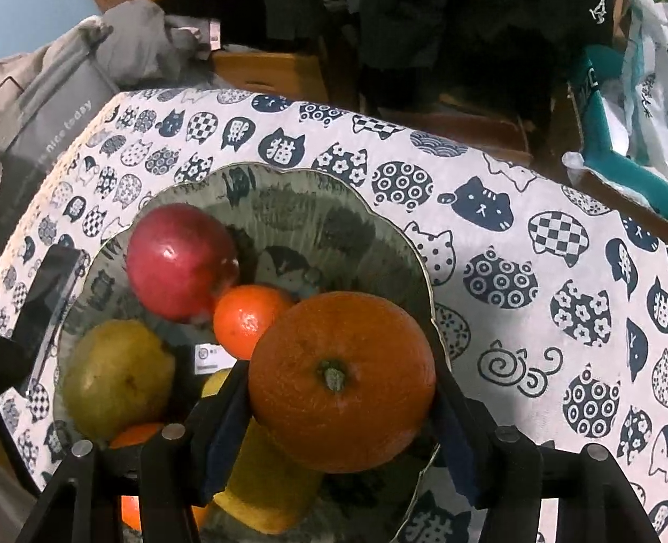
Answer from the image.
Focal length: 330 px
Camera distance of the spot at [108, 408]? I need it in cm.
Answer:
Its depth is about 13.5 cm.
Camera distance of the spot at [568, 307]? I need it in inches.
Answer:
Roughly 5.6 in from the viewpoint.
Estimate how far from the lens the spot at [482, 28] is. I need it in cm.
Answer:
Estimated at 32.5 cm.
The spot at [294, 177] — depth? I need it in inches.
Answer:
8.5 in or so.
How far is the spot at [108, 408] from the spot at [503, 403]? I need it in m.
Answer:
approx 0.203 m
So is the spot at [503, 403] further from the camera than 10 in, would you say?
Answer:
no
